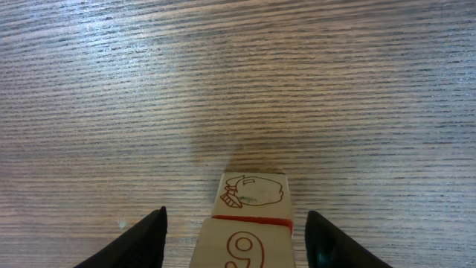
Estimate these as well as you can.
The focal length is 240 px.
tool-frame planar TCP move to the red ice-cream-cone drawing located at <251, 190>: right: 7 mm, then up: 9 mm
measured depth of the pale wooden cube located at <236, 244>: 73 mm
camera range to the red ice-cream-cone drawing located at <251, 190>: 98 mm
